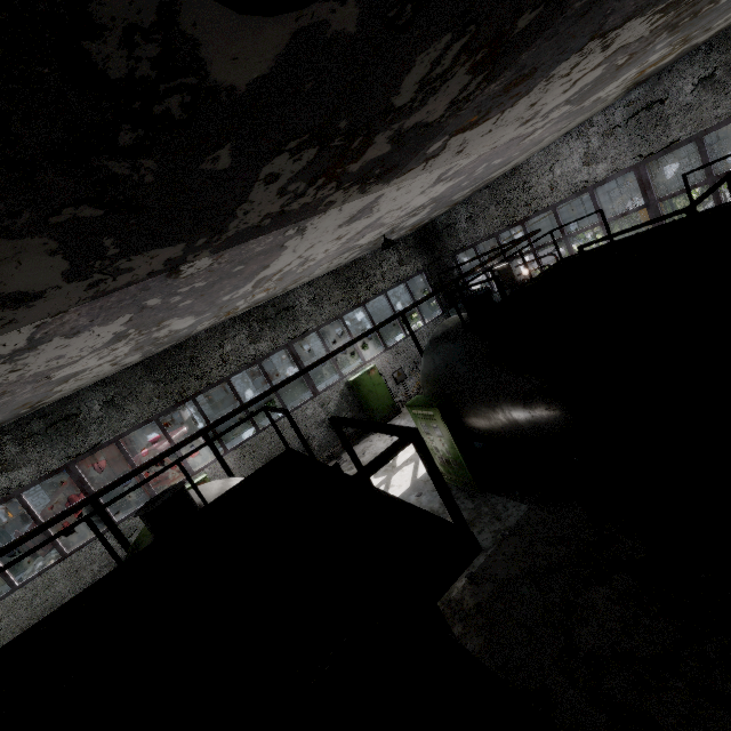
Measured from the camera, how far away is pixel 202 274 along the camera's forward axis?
5766 mm

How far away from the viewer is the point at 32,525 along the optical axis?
18.0m

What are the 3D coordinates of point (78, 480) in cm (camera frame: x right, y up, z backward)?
(-890, -356, -1133)

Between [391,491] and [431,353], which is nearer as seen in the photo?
[431,353]

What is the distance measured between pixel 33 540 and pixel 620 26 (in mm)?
27308

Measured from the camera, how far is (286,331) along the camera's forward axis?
48.1ft

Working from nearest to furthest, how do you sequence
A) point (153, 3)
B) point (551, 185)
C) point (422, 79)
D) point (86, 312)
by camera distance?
point (153, 3) → point (422, 79) → point (86, 312) → point (551, 185)

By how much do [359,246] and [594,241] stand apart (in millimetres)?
8793

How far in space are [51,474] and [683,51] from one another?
19.9 m

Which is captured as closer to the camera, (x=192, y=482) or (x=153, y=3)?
(x=153, y=3)

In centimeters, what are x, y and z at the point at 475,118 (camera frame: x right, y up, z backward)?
(155, 348, -514)

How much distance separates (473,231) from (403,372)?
22.9ft

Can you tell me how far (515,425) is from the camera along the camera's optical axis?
24.6 feet

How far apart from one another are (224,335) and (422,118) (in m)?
11.3

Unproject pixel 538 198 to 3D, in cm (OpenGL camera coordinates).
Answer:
(628, 607, -1327)

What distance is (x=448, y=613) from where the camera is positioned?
6.31 m

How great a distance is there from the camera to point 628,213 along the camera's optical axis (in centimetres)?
1144

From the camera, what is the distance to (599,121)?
10.8 metres

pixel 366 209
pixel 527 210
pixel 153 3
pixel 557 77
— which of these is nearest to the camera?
pixel 153 3

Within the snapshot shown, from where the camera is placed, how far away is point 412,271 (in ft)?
58.4

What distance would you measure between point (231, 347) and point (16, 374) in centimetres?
788

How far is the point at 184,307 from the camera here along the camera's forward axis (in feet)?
24.7
